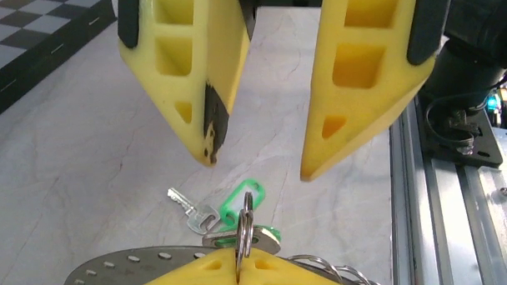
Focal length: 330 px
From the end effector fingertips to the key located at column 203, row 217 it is 171 mm.
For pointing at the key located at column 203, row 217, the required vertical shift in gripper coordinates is down.
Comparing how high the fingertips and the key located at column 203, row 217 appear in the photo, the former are lower.
